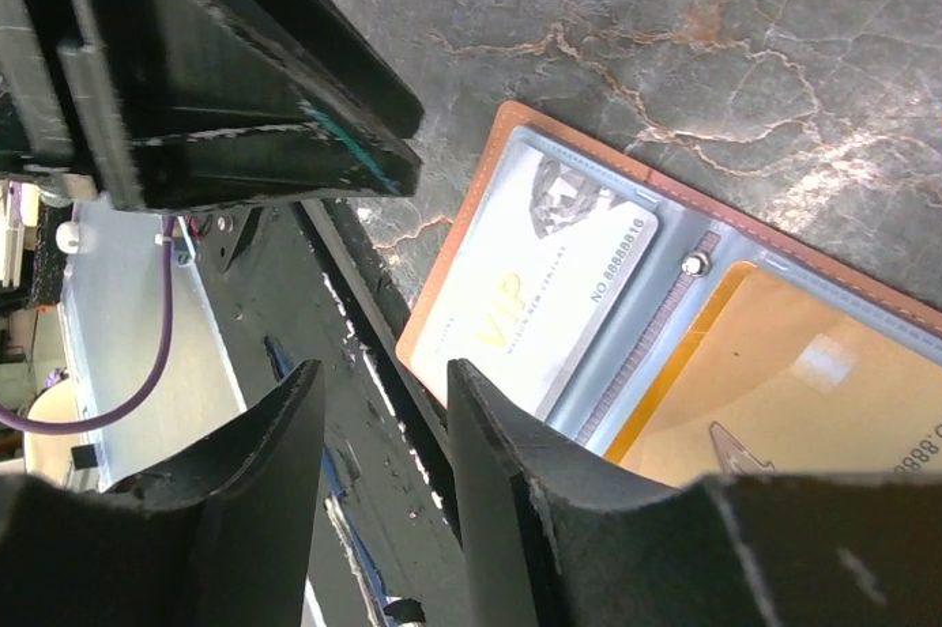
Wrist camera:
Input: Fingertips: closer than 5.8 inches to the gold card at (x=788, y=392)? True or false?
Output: True.
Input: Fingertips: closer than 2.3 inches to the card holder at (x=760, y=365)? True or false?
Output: False.
